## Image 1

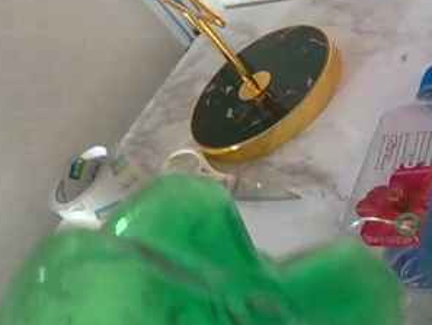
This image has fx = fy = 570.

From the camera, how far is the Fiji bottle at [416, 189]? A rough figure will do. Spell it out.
thirteen inches
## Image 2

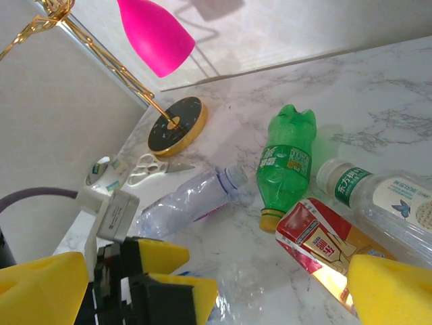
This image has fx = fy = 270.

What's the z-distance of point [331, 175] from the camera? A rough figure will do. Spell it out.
eleven inches
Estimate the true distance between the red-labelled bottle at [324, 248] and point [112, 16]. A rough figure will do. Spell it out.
twenty-five inches
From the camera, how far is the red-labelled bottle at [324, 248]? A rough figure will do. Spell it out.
nine inches
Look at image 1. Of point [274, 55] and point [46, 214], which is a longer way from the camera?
point [46, 214]
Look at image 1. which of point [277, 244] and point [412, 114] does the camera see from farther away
point [277, 244]
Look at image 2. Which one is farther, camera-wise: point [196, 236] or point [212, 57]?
point [212, 57]
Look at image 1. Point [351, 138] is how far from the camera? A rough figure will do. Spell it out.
eighteen inches
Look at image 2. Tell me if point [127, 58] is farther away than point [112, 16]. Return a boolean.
true
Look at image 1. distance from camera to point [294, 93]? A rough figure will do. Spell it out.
twenty inches
